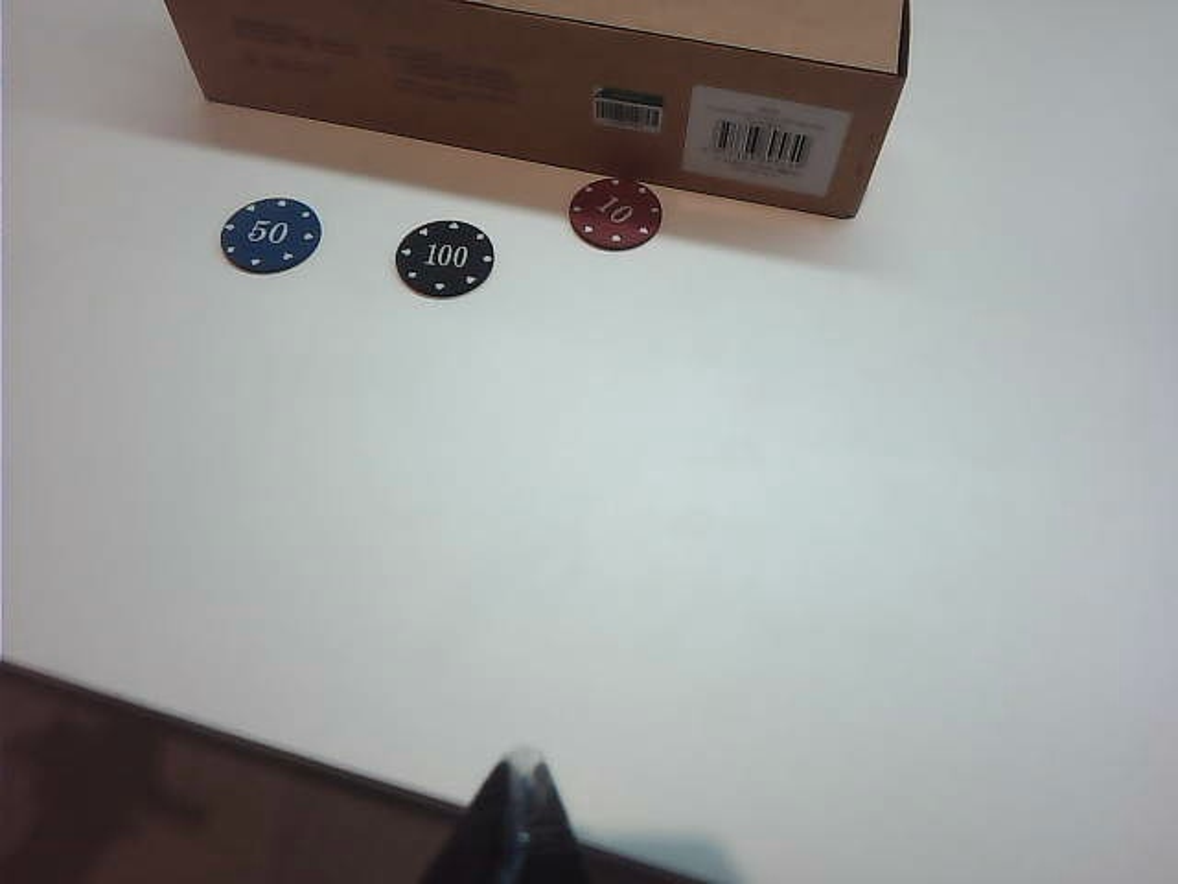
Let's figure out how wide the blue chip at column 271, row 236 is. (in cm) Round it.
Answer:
About 4 cm.
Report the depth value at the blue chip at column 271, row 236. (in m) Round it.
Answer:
0.33 m, roughly.
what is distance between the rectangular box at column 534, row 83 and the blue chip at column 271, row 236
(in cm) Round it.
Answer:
Estimated: 12 cm.
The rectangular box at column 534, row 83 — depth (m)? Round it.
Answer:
Approximately 0.33 m.
